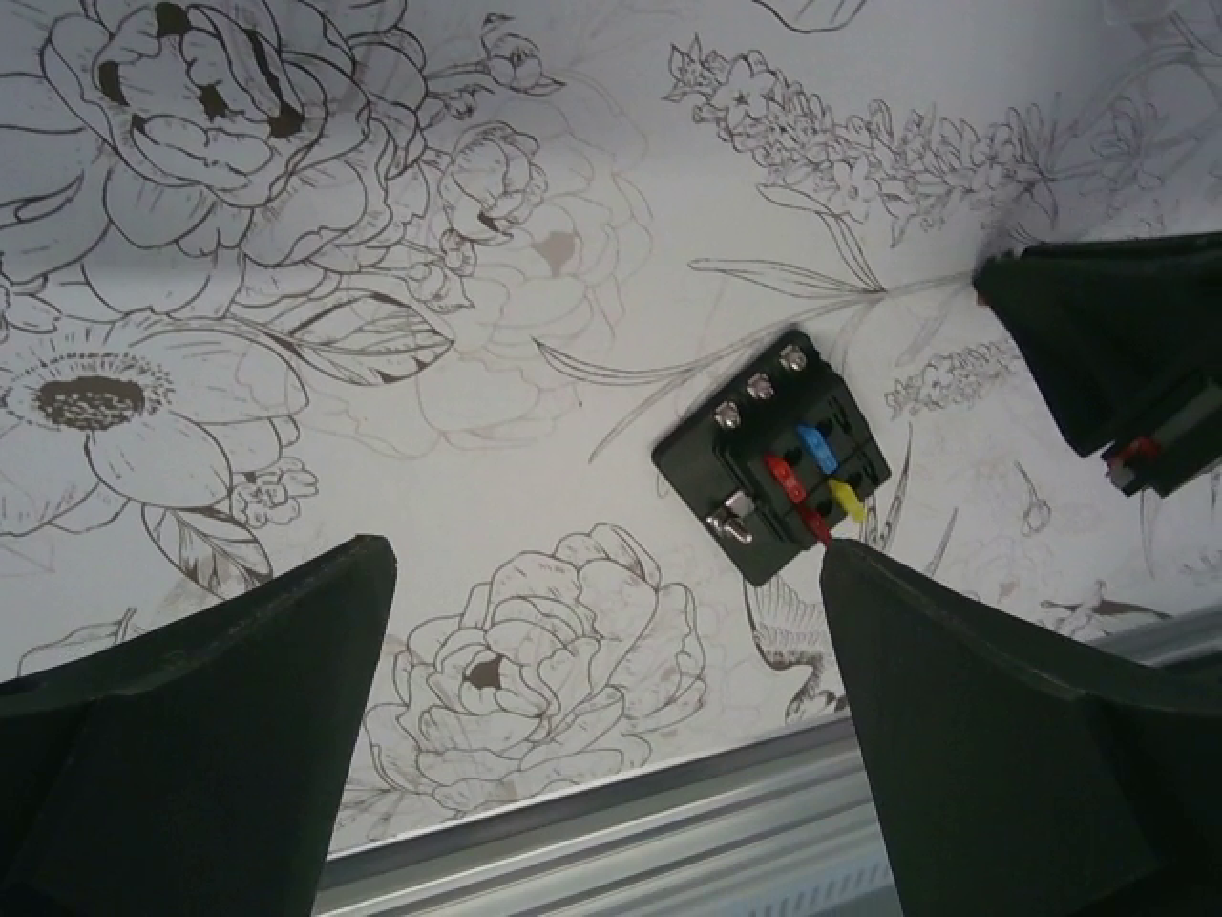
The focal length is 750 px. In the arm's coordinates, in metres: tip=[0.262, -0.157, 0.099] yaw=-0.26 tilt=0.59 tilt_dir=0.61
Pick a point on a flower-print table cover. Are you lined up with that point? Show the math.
Flower-print table cover: at (396, 268)
Going straight down, the gripper lands at: (468, 397)
Error right in the picture: about -0.017 m
Error up in the picture: about 0.041 m
Picture right, in the arm's axes = (cos(yaw), sin(yaw)) = (cos(-0.26), sin(-0.26)) = (0.966, -0.257)
Picture up, in the arm's axes = (-sin(yaw), cos(yaw)) = (0.257, 0.966)
Move = error right * picture right + error up * picture up = -0.017 * (0.966, -0.257) + 0.041 * (0.257, 0.966) = (-0.006, 0.044) m
New position = tip + move = (0.262, -0.157) + (-0.006, 0.044) = (0.256, -0.113) m
Length of the move = sqrt((-0.006)^2 + 0.044^2) = 0.044 m
Lined up (within 0.02 m)? 0.044 >= 0.02, so no
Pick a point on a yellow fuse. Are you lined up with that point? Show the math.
Yellow fuse: at (842, 491)
Going straight down, the gripper lands at: (468, 397)
Error right in the picture: about 0.127 m
Error up in the picture: about -0.045 m
Picture right, in the arm's axes = (cos(yaw), sin(yaw)) = (cos(-0.26), sin(-0.26)) = (0.966, -0.257)
Picture up, in the arm's axes = (-sin(yaw), cos(yaw)) = (0.257, 0.966)
Move = error right * picture right + error up * picture up = 0.127 * (0.966, -0.257) + (-0.045) * (0.257, 0.966) = (0.111, -0.076) m
New position = tip + move = (0.262, -0.157) + (0.111, -0.076) = (0.373, -0.233) m
Length of the move = sqrt(0.111^2 + (-0.076)^2) = 0.135 m
Lined up (within 0.02 m)? 0.135 >= 0.02, so no
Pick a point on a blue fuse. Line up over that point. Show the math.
Blue fuse: at (808, 434)
Going straight down, the gripper lands at: (468, 397)
Error right in the picture: about 0.108 m
Error up in the picture: about -0.019 m
Picture right, in the arm's axes = (cos(yaw), sin(yaw)) = (cos(-0.26), sin(-0.26)) = (0.966, -0.257)
Picture up, in the arm's axes = (-sin(yaw), cos(yaw)) = (0.257, 0.966)
Move = error right * picture right + error up * picture up = 0.108 * (0.966, -0.257) + (-0.019) * (0.257, 0.966) = (0.099, -0.046) m
New position = tip + move = (0.262, -0.157) + (0.099, -0.046) = (0.361, -0.203) m
Length of the move = sqrt(0.099^2 + (-0.046)^2) = 0.109 m
Lined up already (within 0.02 m)? 0.109 >= 0.02, so no
